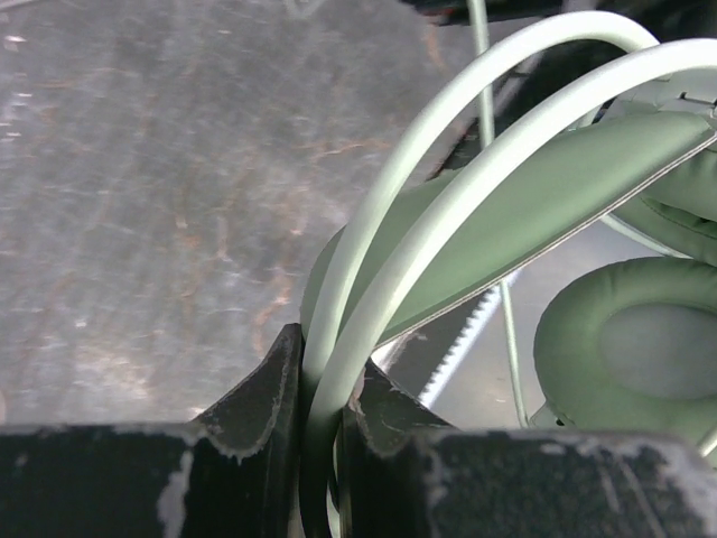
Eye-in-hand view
Prompt: How far away from the viewer does the surface at (31, 166) sit?
A: 174 mm
B: 351 mm
C: 123 mm
D: 247 mm
Response: B

Prompt: Need depth of the surface at (677, 322) from the camera.
A: 649 mm
B: 1145 mm
C: 368 mm
D: 209 mm
Response: D

Prompt: Is the surface at (709, 335) further away from the camera than the surface at (251, 148)?
A: No
B: Yes
Response: A

Prompt: Which of the surface at (324, 57) or the surface at (68, 361) is the shorter distance from the camera?
A: the surface at (68, 361)
B: the surface at (324, 57)
Response: A

Prompt: Can you tell how far the surface at (577, 447) is from the camera?
A: 34 mm
B: 21 mm
Response: A

Prompt: how far the surface at (677, 322) from the surface at (577, 447)
A: 210 mm
B: 107 mm
Response: A

